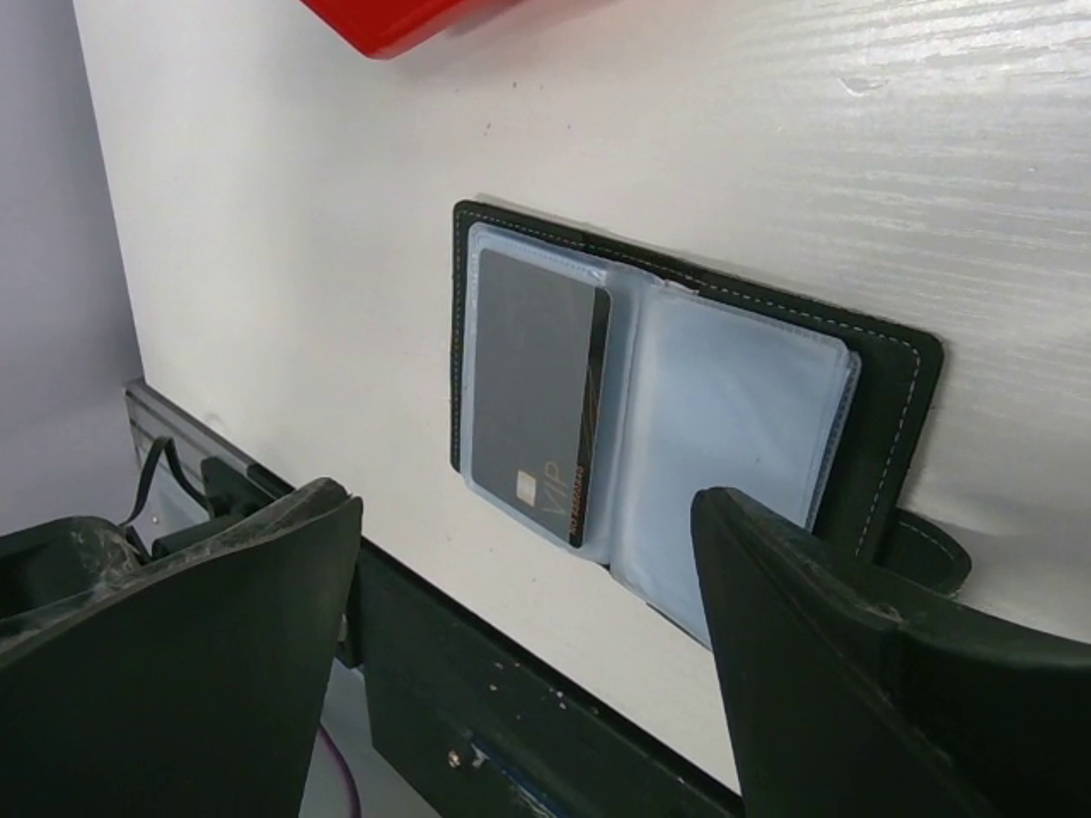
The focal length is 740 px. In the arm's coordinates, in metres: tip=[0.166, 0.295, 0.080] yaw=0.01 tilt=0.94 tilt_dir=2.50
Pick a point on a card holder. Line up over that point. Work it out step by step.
Card holder: pixel (708, 333)
Where the gripper would land: (704, 420)
Offset right in the image ≈ -0.001 m
Offset up in the image ≈ 0.023 m
Image right, in the arm's axes = (cos(yaw), sin(yaw)) = (cos(0.01), sin(0.01)) = (1.000, 0.010)
Image up, in the arm's axes = (-sin(yaw), cos(yaw)) = (-0.010, 1.000)
Move = offset right * image right + offset up * image up = -0.001 * (1.000, 0.010) + 0.023 * (-0.010, 1.000) = (-0.001, 0.023) m
New position = tip + move = (0.166, 0.295) + (-0.001, 0.023) = (0.165, 0.318) m
Length of the move = sqrt((-0.001)^2 + 0.023^2) = 0.023 m
Lined up already (within 0.02 m)? 0.023 >= 0.02, so no
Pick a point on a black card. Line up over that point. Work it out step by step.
Black card: pixel (542, 314)
Where the gripper would land: (704, 420)
Offset right in the image ≈ -0.057 m
Offset up in the image ≈ 0.019 m
Image right, in the arm's axes = (cos(yaw), sin(yaw)) = (cos(0.01), sin(0.01)) = (1.000, 0.010)
Image up, in the arm's axes = (-sin(yaw), cos(yaw)) = (-0.010, 1.000)
Move = offset right * image right + offset up * image up = -0.057 * (1.000, 0.010) + 0.019 * (-0.010, 1.000) = (-0.057, 0.018) m
New position = tip + move = (0.166, 0.295) + (-0.057, 0.018) = (0.109, 0.313) m
Length of the move = sqrt((-0.057)^2 + 0.018^2) = 0.060 m
Lined up already (within 0.02 m)? 0.060 >= 0.02, so no
